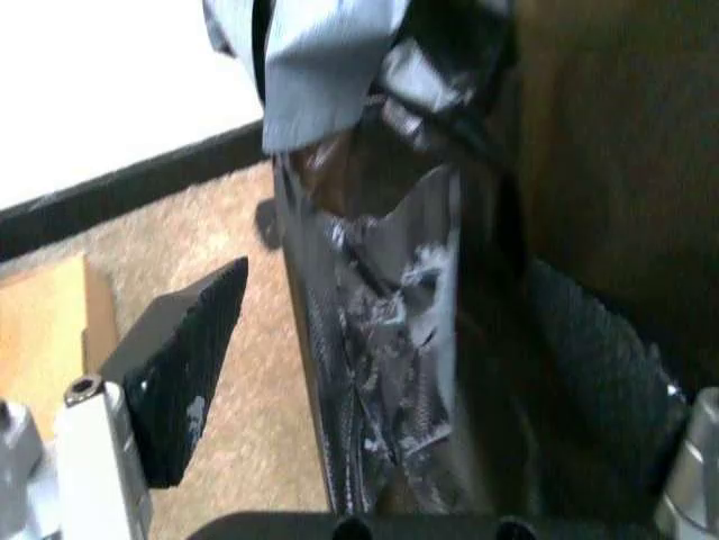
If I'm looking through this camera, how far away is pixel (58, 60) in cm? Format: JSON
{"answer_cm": 33.3}
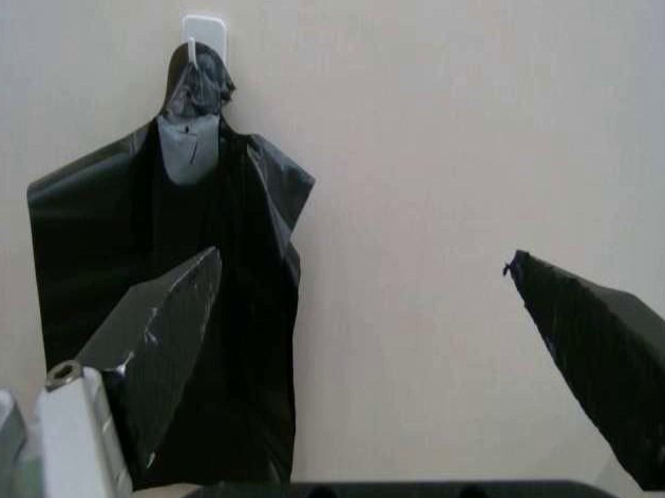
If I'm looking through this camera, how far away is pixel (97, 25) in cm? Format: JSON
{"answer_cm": 38.8}
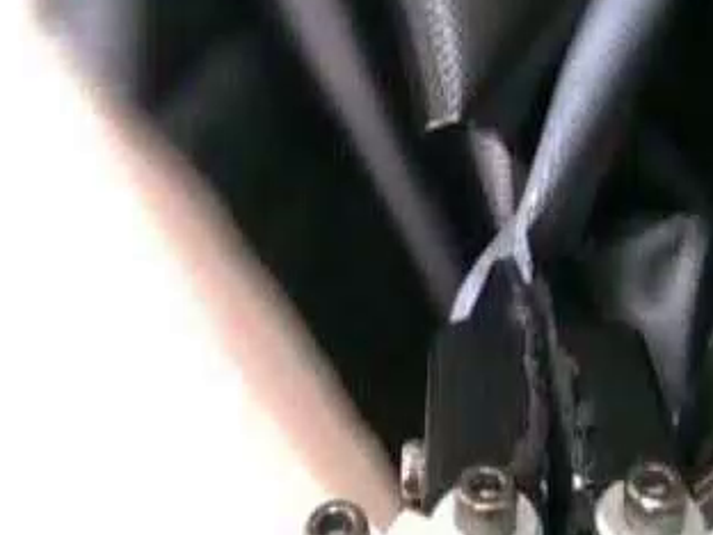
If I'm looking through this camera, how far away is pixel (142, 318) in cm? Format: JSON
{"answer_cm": 18.9}
